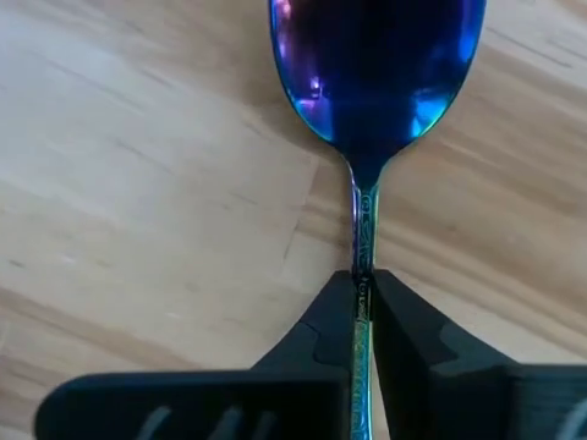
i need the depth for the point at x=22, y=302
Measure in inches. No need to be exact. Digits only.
5
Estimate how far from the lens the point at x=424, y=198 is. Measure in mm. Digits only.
102
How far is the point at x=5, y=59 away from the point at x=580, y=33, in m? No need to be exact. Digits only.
0.14
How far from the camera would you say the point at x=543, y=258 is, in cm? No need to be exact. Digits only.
10
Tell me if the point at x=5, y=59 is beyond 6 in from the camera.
no
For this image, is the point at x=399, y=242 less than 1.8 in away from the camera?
no
